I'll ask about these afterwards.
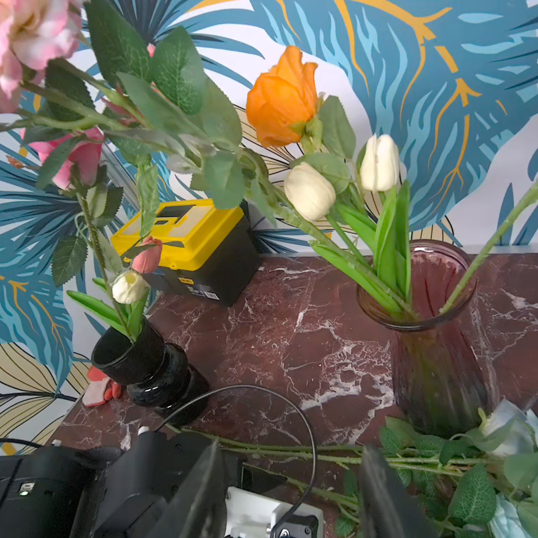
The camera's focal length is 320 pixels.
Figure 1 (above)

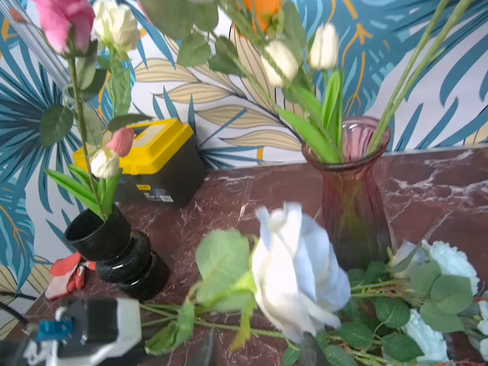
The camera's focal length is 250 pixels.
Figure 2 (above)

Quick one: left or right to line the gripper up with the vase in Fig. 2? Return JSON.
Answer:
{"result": "right"}
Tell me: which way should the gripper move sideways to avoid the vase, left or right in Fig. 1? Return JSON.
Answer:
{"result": "left"}
